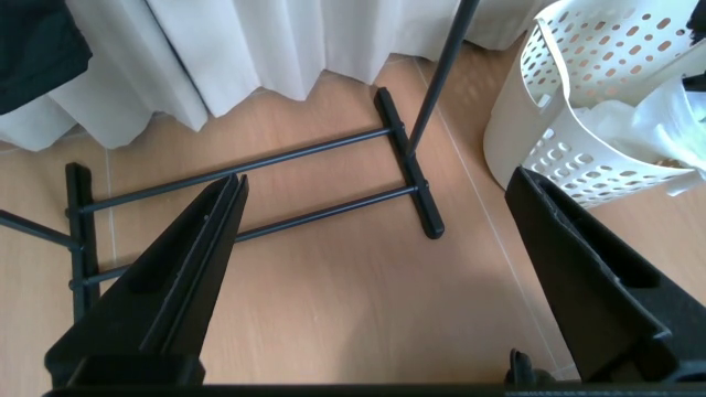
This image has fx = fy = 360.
Quick one: depth of point (306,345)? about 734 mm
Find the depth of point (603,77). about 847 mm
Say the depth of point (387,22). about 819 mm
Need depth of point (670,258) from the camera. about 822 mm
Find the distance between point (441,333) and the camera. about 748 mm
Tell me the distance from the viewpoint to point (212,164). about 873 mm
What's the depth to point (325,150)? about 899 mm
What is the distance between point (441,333) and point (306,345), measured point to point? about 280 mm
